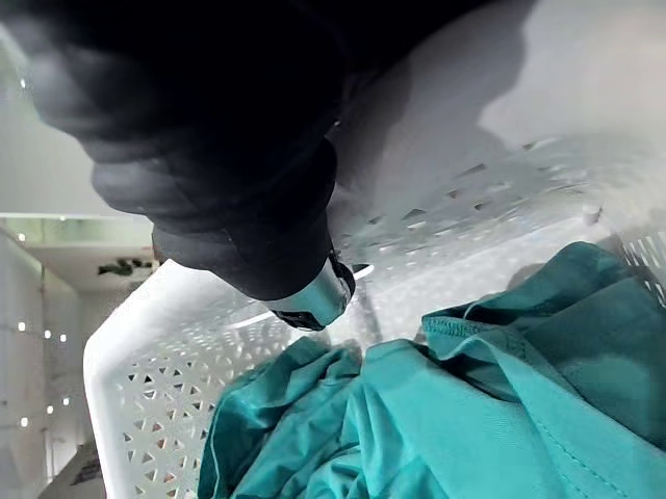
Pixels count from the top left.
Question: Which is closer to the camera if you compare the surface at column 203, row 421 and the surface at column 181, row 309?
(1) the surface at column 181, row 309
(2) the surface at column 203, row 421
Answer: 1

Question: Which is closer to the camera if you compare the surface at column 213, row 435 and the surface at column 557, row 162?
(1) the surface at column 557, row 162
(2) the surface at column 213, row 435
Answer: 1

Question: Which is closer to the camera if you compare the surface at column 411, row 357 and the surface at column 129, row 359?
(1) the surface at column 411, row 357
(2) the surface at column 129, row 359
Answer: 1

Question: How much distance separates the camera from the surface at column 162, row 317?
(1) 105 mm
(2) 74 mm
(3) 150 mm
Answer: 3

